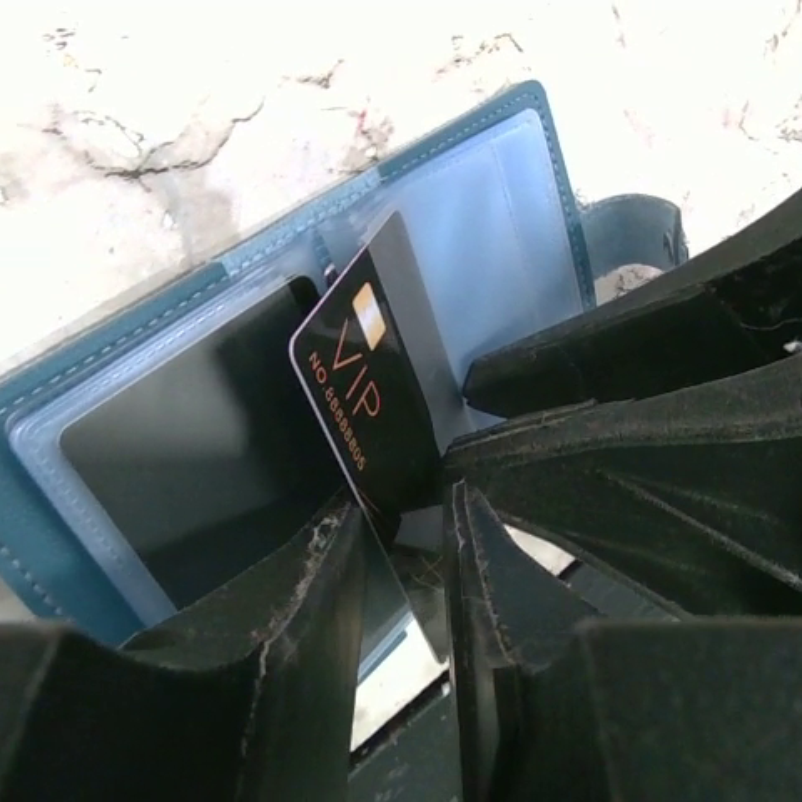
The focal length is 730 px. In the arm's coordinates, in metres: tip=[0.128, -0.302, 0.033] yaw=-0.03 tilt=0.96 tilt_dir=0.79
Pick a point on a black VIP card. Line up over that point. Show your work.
Black VIP card: pixel (351, 358)
Where the gripper would land: (407, 500)
Gap right in the image: about -0.015 m
Gap up in the image: about 0.032 m
Image right, in the arm's axes = (cos(yaw), sin(yaw)) = (cos(-0.03), sin(-0.03)) = (1.000, -0.030)
Image up, in the arm's axes = (-sin(yaw), cos(yaw)) = (0.030, 1.000)
Move = gap right * image right + gap up * image up = -0.015 * (1.000, -0.030) + 0.032 * (0.030, 1.000) = (-0.014, 0.032) m
New position = tip + move = (0.128, -0.302) + (-0.014, 0.032) = (0.114, -0.270) m
Distance to move = sqrt((-0.014)^2 + 0.032^2) = 0.035 m
Lined up already (within 0.02 m)? 0.035 >= 0.02, so no
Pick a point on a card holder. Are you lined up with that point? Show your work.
Card holder: pixel (475, 182)
Where the gripper would land: (407, 500)
Gap right in the image: about 0.038 m
Gap up in the image: about 0.065 m
Image right, in the arm's axes = (cos(yaw), sin(yaw)) = (cos(-0.03), sin(-0.03)) = (1.000, -0.030)
Image up, in the arm's axes = (-sin(yaw), cos(yaw)) = (0.030, 1.000)
Move = gap right * image right + gap up * image up = 0.038 * (1.000, -0.030) + 0.065 * (0.030, 1.000) = (0.040, 0.064) m
New position = tip + move = (0.128, -0.302) + (0.040, 0.064) = (0.168, -0.238) m
Distance to move = sqrt(0.040^2 + 0.064^2) = 0.075 m
Lined up (within 0.02 m)? 0.075 >= 0.02, so no
